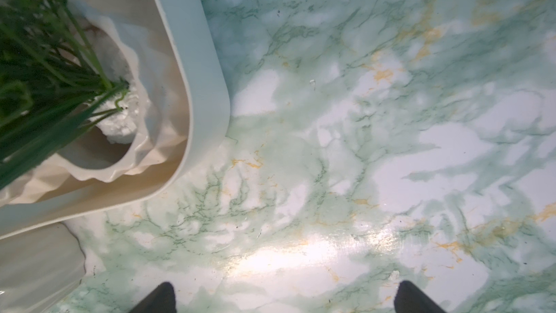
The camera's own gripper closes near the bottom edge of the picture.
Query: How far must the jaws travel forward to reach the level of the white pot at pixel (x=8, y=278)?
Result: ~0.067 m
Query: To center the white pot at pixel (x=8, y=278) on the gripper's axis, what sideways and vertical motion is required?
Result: 0.228 m to the left and 0.077 m down
